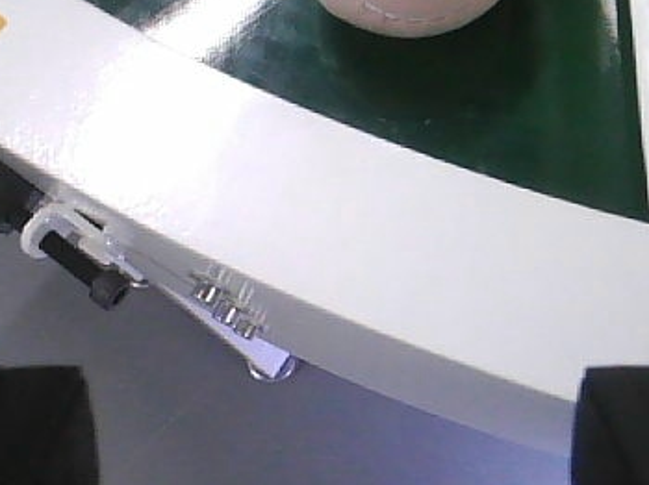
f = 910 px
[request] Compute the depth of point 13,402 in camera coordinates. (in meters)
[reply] roughly 0.103 meters
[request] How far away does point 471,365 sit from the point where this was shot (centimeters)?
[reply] roughly 27.3 centimeters
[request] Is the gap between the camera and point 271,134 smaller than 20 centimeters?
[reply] no
